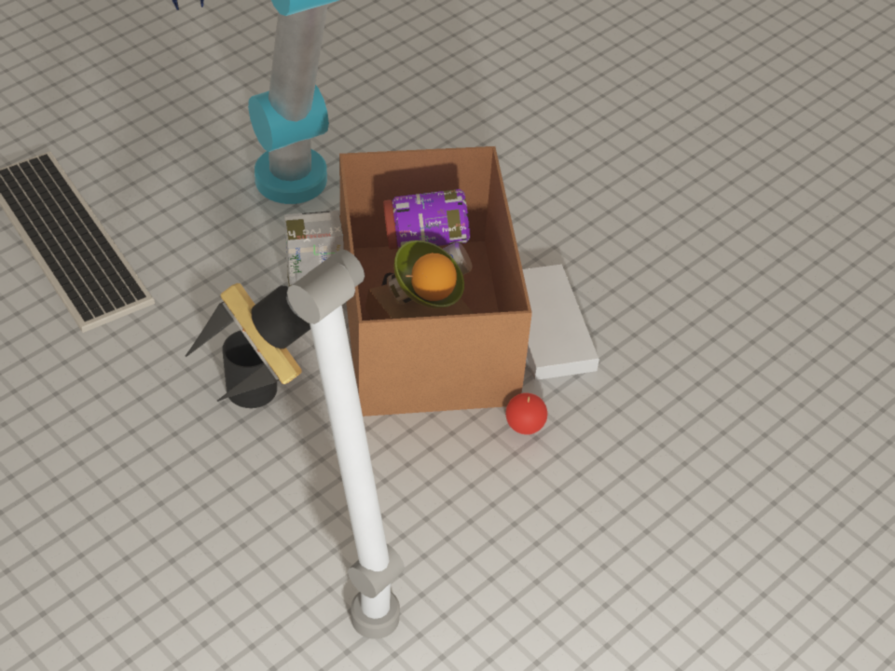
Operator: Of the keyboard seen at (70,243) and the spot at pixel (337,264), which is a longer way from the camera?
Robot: The keyboard seen at (70,243)
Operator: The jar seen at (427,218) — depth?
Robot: 2.39 metres
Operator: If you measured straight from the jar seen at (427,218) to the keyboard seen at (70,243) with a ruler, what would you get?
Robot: 0.65 metres
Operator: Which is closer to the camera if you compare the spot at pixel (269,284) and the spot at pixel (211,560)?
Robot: The spot at pixel (211,560)
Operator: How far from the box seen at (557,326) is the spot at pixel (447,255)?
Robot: 0.23 metres
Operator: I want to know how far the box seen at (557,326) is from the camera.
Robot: 2.48 metres
